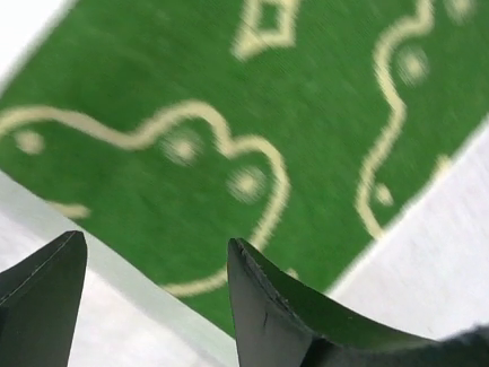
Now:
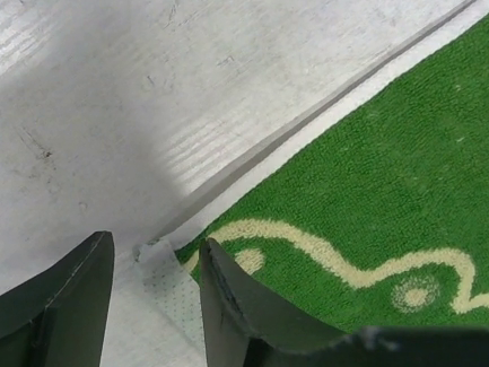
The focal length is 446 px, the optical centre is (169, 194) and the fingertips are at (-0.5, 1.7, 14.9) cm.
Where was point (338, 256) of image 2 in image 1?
[100, 125]
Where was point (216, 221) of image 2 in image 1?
out of view
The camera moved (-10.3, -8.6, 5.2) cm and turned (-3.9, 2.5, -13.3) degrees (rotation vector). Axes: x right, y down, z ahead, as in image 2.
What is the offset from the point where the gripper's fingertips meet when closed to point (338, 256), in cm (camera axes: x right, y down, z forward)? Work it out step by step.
Same point in image 1: (100, 125)
Lens distortion: small
With the camera's turn undone = (100, 125) rotated by (3.9, -2.5, 13.3) degrees = (101, 77)
Parallax in x = 101 - 338 = -237 px
Pixels from centre = 101 - 169 = -68 px
Depth = (focal length * move right - pixels from centre * move ahead) / parallax = (446 * (-10.3) - (-68) * 5.2) / (-237) = (-4593.8 - (-353.6)) / (-237) = -4240.2 / (-237) = 17.9 cm
Right of the camera = (x - centre x) * depth / focal length = (338 - 169) * 17.9 / 446 = 6.8 cm
Down from the camera = (y - centre y) * depth / focal length = (256 - 194) * 17.9 / 446 = 2.5 cm
From the fingertips = (right, down, depth) - fingertips = (6.8, 2.5, 17.9) - (-0.5, 1.7, 14.9) = (7.3, 0.8, 3.0) cm
Between the fingers? no
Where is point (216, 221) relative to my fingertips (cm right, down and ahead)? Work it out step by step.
Same point in image 1: out of view, so can't triangulate
Estimated depth: about 16.3 cm
Right of the camera = (x - centre x) * depth / focal length = (216 - 169) * 16.3 / 446 = 1.7 cm
Down from the camera = (y - centre y) * depth / focal length = (221 - 194) * 16.3 / 446 = 1.0 cm
From the fingertips = (right, down, depth) - fingertips = (1.7, 1.0, 16.3) - (-0.5, 1.7, 14.9) = (2.2, -0.7, 1.4) cm
Between the fingers? maybe
